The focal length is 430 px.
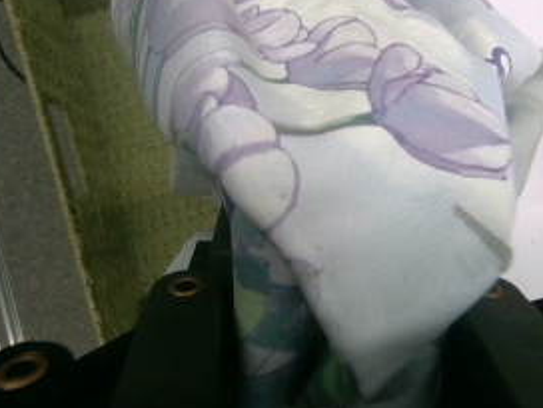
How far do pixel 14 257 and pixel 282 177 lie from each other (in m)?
1.286

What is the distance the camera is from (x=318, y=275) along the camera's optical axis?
6.3 centimetres

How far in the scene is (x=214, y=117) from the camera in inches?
2.63

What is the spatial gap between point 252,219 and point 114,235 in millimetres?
368

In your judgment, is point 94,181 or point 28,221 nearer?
point 94,181

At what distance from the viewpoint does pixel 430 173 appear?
6.6 cm

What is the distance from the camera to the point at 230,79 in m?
0.069

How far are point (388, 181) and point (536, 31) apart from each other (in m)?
0.466

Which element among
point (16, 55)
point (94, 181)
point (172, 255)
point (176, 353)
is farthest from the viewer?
point (16, 55)

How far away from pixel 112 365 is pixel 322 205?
1.67 inches

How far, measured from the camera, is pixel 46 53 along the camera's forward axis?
35.7 cm

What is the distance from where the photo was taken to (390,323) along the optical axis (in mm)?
65

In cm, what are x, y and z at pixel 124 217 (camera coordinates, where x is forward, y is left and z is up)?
(43.2, 14.7, -1.3)

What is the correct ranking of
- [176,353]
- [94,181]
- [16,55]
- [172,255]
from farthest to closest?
[16,55] > [172,255] > [94,181] > [176,353]

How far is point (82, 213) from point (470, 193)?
33.2 cm

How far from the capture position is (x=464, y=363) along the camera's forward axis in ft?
0.220

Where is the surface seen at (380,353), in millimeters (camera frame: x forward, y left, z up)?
(66, -16, -22)

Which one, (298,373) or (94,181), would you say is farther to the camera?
(94,181)

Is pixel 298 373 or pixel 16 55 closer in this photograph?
pixel 298 373

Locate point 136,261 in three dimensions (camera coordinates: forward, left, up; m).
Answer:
(0.434, 0.135, -0.057)

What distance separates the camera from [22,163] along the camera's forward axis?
1137mm

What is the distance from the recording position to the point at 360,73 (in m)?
0.074

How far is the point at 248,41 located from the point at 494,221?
0.051 meters
